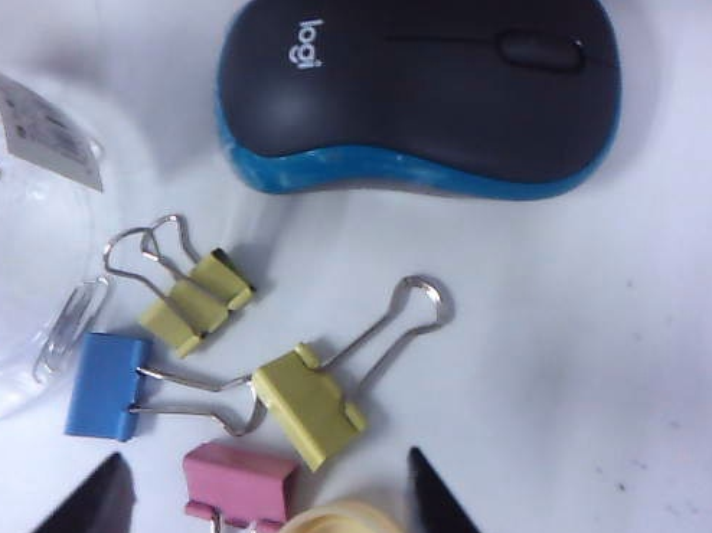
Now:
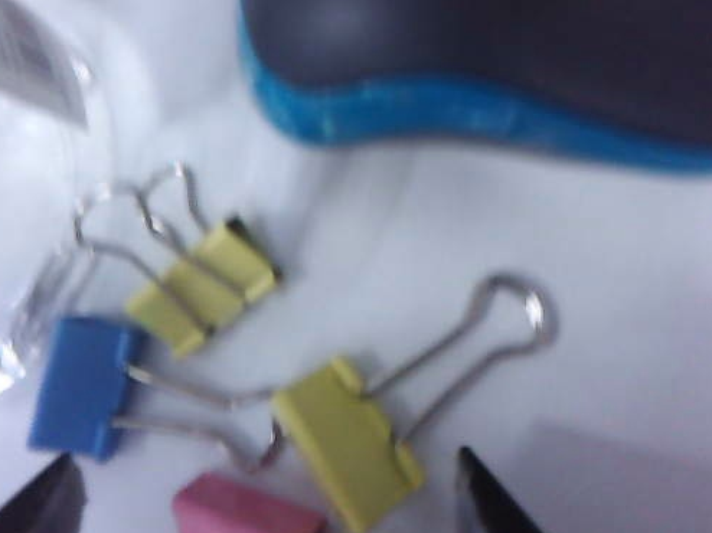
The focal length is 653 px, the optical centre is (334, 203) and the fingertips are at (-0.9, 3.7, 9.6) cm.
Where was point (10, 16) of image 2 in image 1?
[49, 112]
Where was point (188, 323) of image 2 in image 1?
[187, 329]
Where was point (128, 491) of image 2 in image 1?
[146, 461]
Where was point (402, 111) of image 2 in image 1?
[334, 167]
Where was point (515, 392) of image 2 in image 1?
[426, 357]
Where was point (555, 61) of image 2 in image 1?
[430, 133]
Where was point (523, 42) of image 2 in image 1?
[410, 122]
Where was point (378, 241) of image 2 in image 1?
[325, 258]
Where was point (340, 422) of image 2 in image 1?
[304, 391]
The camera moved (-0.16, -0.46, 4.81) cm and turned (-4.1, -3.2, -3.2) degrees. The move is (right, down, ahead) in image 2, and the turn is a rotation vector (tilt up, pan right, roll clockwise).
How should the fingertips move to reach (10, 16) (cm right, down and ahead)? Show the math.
In image 1: (49, 112)
Lens distortion: small
With the camera's turn undone = (49, 112) rotated by (4.1, 3.2, 3.2) degrees = (95, 52)
Disparity in x = 95 - 10 = 85 px
Pixels from centre = 95 - 334 = -239 px
Depth = (focal length * move right - pixels from centre * move ahead) / disparity = (653 * (-0.16) - (-239) * 4.81) / 85 = (-104.48 - (-1149.59)) / 85 = 1045.11 / 85 = 12.3 cm
Right of the camera = (x - centre x) * depth / focal length = (10 - 334) * 12.3 / 653 = -6.1 cm
Down from the camera = (y - centre y) * depth / focal length = (16 - 203) * 12.3 / 653 = -3.5 cm
From the fingertips = (right, down, depth) - fingertips = (-6.1, -3.5, 12.3) - (-0.9, 3.7, 9.6) = (-5.2, -7.2, 2.7) cm
Would closing now pinch that exact spot? no
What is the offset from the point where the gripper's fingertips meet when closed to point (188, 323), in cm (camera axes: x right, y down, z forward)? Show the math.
In image 1: (187, 329)
Lens distortion: small
With the camera's turn undone = (187, 329) rotated by (4.1, 3.2, 3.2) degrees = (221, 273)
Disparity in y = 273 - 323 = -50 px
Pixels from centre = 273 - 203 = 70 px
Depth = (focal length * move down - pixels from centre * move ahead) / disparity = (653 * (-0.46) - 70 * 4.81) / (-50) = (-300.38 - 336.7) / (-50) = -637.08 / (-50) = 12.7 cm
Right of the camera = (x - centre x) * depth / focal length = (188 - 334) * 12.7 / 653 = -2.8 cm
Down from the camera = (y - centre y) * depth / focal length = (323 - 203) * 12.7 / 653 = 2.3 cm
From the fingertips = (right, down, depth) - fingertips = (-2.8, 2.3, 12.7) - (-0.9, 3.7, 9.6) = (-1.9, -1.4, 3.1) cm
Would closing now pinch that exact spot? no
